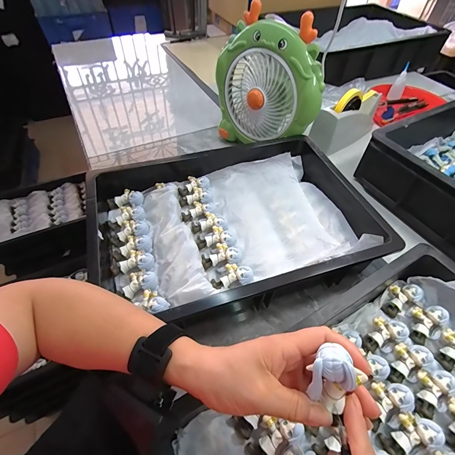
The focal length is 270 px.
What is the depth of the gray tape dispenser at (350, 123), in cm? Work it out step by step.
Opposite edges: (313, 142), (381, 95)
Actual size ≈ 21.7 cm
Apparent size = √((381 − 313)² + (142 − 95)²) = 83 px
Depth = focal length × actual size / apparent size = 270 × 21.7 / 83 = 70.6 cm
